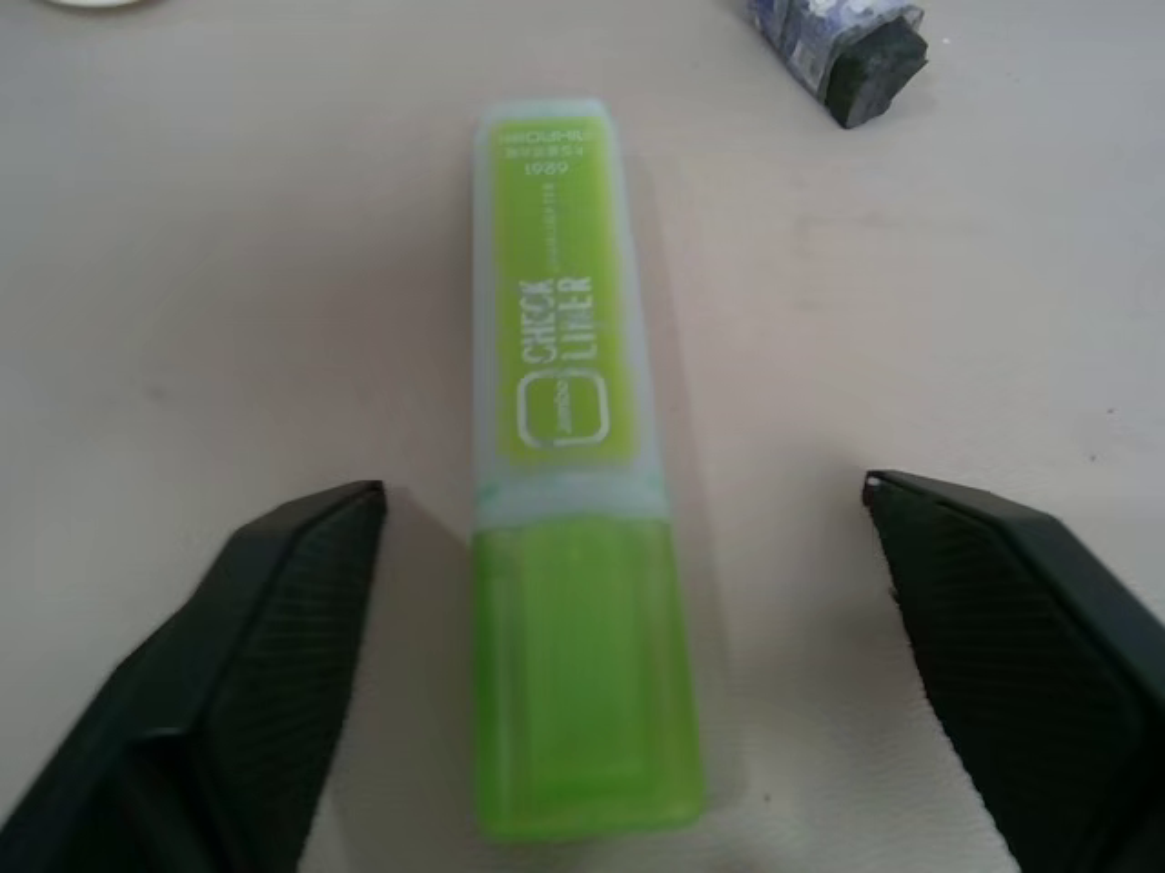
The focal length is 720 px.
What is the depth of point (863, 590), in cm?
9.6
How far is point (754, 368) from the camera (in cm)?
11.3
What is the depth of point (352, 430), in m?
0.107
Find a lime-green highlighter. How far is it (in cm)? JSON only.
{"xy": [588, 737], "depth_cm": 7.6}
